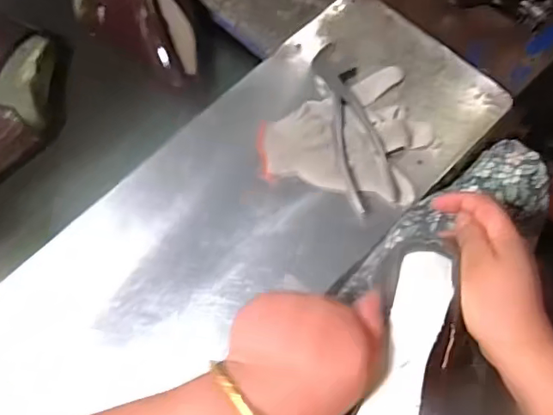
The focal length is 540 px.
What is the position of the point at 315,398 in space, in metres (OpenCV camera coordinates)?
(0.023, 0.110, 0.305)

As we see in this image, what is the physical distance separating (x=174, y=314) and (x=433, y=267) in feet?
0.795

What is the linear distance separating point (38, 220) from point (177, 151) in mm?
180

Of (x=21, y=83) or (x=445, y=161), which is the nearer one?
(x=445, y=161)

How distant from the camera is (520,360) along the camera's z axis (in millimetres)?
328

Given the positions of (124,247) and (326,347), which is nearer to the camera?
(326,347)

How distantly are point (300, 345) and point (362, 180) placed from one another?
23.2 cm

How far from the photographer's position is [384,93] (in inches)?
21.46

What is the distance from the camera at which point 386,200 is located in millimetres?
502

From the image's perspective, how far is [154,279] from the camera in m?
0.511

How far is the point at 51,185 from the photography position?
610 mm

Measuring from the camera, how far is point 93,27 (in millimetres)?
622

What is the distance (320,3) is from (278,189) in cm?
22.9

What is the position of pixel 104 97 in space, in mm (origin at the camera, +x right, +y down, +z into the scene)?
(-189, -121, 623)

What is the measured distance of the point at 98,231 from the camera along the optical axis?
1.733 feet

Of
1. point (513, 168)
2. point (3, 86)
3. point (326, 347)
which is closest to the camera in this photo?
point (326, 347)

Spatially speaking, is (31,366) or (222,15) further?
(222,15)

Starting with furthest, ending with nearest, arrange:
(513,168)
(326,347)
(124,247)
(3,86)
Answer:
(3,86) > (124,247) > (513,168) > (326,347)

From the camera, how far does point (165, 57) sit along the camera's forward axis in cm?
55.7

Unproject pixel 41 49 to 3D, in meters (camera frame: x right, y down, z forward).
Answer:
(-0.254, -0.171, 0.620)

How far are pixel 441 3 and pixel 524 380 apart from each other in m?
0.504

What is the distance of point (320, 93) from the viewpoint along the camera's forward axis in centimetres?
55.7

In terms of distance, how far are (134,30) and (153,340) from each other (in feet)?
1.031
